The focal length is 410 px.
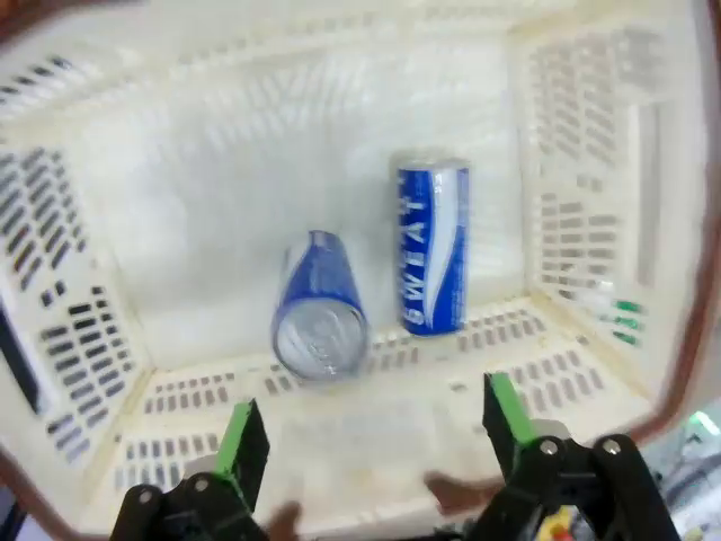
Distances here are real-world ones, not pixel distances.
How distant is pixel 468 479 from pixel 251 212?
0.238m

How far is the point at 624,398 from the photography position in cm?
21.1

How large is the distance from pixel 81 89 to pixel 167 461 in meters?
0.266

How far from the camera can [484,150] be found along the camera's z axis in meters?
0.319

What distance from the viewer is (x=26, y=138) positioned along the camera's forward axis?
20.9 cm

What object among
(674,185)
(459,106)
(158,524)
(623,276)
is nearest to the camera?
(158,524)

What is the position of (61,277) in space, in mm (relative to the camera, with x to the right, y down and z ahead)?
(-208, -1, 239)

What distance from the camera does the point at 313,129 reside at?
0.956 ft

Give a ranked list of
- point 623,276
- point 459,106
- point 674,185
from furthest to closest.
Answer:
1. point 459,106
2. point 623,276
3. point 674,185

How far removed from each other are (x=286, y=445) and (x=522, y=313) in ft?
0.725

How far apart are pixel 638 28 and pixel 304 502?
1.055ft

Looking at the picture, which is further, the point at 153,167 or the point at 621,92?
the point at 153,167

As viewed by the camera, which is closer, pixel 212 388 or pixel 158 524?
pixel 158 524

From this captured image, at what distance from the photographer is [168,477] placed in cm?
22.0

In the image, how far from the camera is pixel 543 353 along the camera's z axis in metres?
0.277

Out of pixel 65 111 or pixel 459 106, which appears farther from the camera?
pixel 459 106

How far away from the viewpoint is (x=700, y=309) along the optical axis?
0.554ft

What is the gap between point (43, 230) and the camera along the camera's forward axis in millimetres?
225

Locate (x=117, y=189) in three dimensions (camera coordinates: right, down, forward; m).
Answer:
(-0.185, -0.070, 0.278)

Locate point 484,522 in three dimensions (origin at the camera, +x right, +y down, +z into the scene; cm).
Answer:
(2.9, 5.5, 7.8)

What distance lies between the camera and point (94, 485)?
0.683 ft

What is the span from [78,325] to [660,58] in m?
0.406

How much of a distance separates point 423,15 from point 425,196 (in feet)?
0.458
